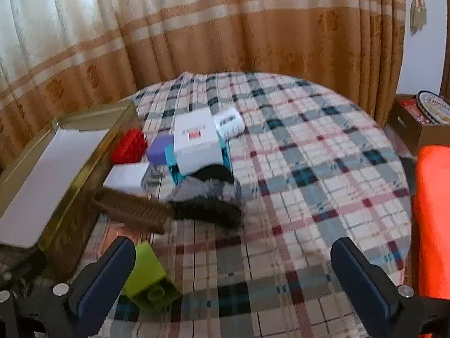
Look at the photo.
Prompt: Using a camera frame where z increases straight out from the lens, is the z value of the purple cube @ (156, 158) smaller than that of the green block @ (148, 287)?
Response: no

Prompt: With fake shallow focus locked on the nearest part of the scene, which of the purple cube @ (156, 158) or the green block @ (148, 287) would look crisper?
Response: the green block

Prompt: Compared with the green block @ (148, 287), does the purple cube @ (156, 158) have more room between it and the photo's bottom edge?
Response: yes

